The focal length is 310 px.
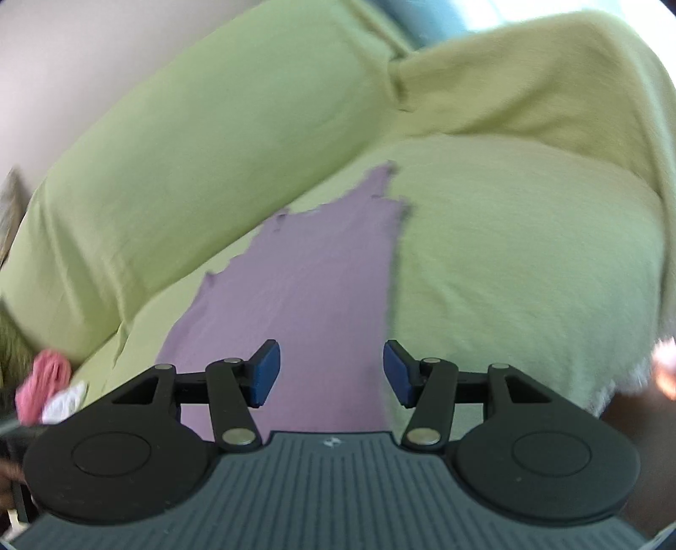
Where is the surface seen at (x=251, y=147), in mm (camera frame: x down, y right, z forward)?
(-289, -194, 623)

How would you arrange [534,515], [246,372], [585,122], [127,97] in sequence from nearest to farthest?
[534,515] < [246,372] < [585,122] < [127,97]

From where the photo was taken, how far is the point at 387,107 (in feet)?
2.196

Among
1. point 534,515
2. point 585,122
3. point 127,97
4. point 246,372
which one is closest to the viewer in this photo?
point 534,515

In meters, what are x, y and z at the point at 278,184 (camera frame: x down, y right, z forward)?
(-0.215, -0.140, 0.673)

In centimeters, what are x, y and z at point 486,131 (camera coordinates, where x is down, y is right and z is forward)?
(-25.5, 24.8, 45.6)

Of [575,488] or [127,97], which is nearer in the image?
[575,488]

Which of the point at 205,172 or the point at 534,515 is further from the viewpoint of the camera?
the point at 205,172

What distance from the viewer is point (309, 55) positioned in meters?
0.579

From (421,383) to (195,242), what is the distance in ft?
2.234

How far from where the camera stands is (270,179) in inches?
26.12

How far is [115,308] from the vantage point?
71.4 centimetres

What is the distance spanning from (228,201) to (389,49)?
1.733ft

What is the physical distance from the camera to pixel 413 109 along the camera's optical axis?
2.030 ft

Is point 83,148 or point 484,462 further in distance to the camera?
point 83,148

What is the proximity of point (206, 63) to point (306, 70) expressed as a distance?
0.227m

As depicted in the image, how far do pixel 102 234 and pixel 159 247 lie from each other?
0.167m

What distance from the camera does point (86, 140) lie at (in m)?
0.511

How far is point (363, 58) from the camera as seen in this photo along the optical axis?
606 millimetres

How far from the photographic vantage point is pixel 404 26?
0.599 metres

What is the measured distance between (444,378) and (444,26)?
0.778 meters

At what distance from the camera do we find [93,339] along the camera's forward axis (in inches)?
28.24

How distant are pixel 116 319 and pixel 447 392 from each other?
93.3 cm
